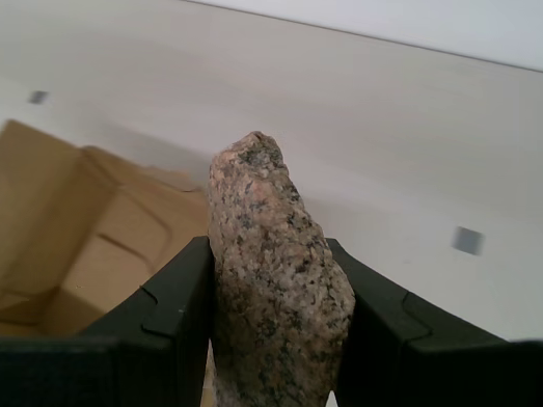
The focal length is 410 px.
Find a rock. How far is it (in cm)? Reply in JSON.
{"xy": [283, 294], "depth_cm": 7.5}
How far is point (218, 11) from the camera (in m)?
0.613
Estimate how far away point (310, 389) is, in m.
0.076
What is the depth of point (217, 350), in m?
0.092
